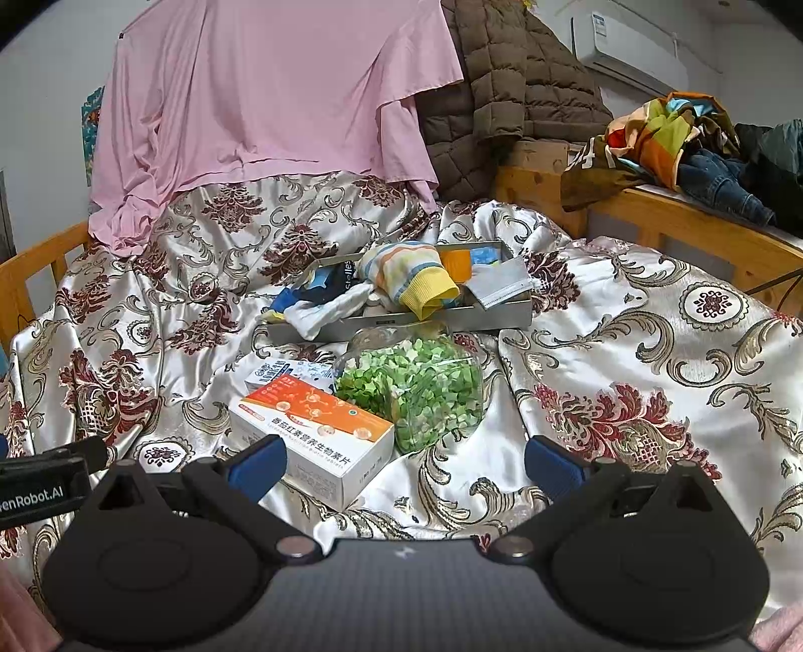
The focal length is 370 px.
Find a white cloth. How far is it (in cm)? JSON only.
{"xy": [321, 311], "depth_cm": 43.5}
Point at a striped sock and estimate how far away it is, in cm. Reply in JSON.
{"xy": [407, 281], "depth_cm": 42.7}
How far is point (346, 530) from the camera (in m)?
0.246
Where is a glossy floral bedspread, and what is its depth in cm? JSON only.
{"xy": [628, 351], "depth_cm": 37.3}
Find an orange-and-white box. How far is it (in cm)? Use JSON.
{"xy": [311, 437], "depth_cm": 28.0}
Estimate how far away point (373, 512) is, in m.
0.260
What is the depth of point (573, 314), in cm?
45.7
